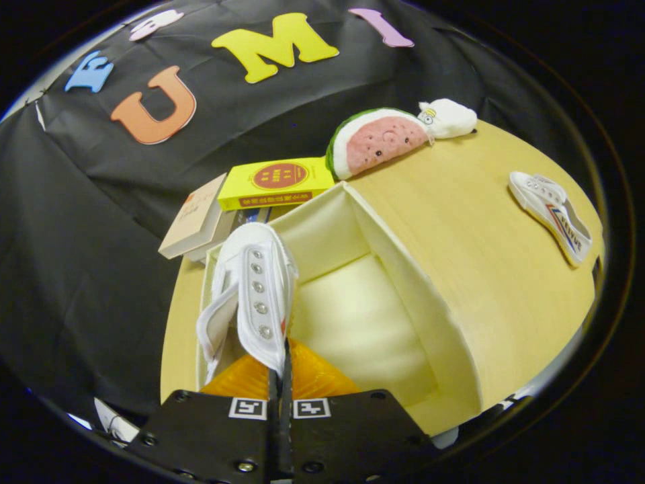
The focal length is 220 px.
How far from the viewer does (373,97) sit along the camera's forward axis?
0.589 meters

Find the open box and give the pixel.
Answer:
(388, 282)

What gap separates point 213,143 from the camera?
1.928 ft

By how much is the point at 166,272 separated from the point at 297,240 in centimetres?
81.3

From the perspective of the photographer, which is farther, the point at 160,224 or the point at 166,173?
the point at 160,224

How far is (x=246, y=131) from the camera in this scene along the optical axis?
1.946ft

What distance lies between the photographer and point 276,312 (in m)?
0.127

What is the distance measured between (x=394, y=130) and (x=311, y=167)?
0.236m

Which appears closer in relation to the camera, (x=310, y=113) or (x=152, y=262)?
(x=310, y=113)

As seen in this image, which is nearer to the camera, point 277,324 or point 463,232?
point 277,324

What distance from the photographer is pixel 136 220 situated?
0.651 metres

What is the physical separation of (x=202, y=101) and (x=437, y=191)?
0.734 metres

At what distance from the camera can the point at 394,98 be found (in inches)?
23.51

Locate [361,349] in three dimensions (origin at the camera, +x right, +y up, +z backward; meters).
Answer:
(0.057, -0.157, -0.245)

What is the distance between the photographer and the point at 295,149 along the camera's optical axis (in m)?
0.680

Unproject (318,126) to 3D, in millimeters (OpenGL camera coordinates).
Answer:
(2, 448, -638)

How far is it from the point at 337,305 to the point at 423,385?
0.186 metres

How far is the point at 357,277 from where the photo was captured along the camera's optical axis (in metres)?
0.318
